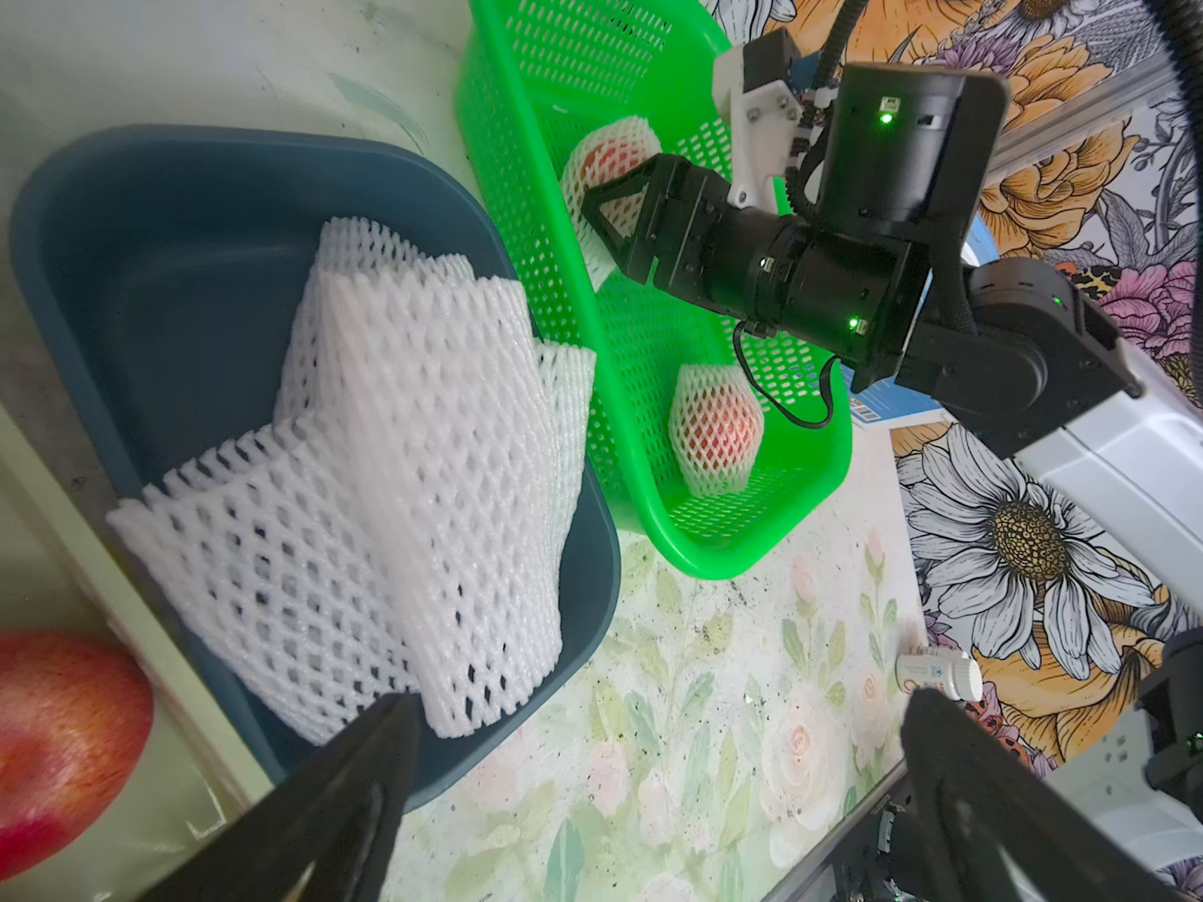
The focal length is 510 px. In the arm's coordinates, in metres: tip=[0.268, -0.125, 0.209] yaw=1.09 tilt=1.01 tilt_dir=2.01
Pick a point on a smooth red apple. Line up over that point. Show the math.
Smooth red apple: pixel (88, 697)
Spot straight below the gripper: (444, 664)
Gap right in the image ≈ -0.082 m
Gap up in the image ≈ -0.005 m
Image right, in the arm's axes = (cos(yaw), sin(yaw)) = (cos(1.09), sin(1.09)) = (0.462, 0.887)
Image up, in the arm's axes = (-sin(yaw), cos(yaw)) = (-0.887, 0.462)
Move = gap right · image right + gap up · image up = -0.082 · (0.462, 0.887) + (-0.005) · (-0.887, 0.462) = (-0.033, -0.075) m
Goal = tip + move = (0.268, -0.125) + (-0.033, -0.075) = (0.235, -0.200) m
Distance to move = √((-0.033)² + (-0.075)²) = 0.082 m
Lined up before the move (within 0.02 m)? 0.082 ≥ 0.02, so no
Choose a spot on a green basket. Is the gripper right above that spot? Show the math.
Green basket: pixel (569, 64)
Spot straight below the gripper: (444, 664)
Gap right in the image ≈ 0.079 m
Gap up in the image ≈ 0.375 m
Image right, in the arm's axes = (cos(yaw), sin(yaw)) = (cos(1.09), sin(1.09)) = (0.462, 0.887)
Image up, in the arm's axes = (-sin(yaw), cos(yaw)) = (-0.887, 0.462)
Move = gap right · image right + gap up · image up = 0.079 · (0.462, 0.887) + 0.375 · (-0.887, 0.462) = (-0.296, 0.243) m
Goal = tip + move = (0.268, -0.125) + (-0.296, 0.243) = (-0.028, 0.118) m
Distance to move = √((-0.296)² + 0.243²) = 0.383 m
Lined up (within 0.02 m)? 0.383 ≥ 0.02, so no
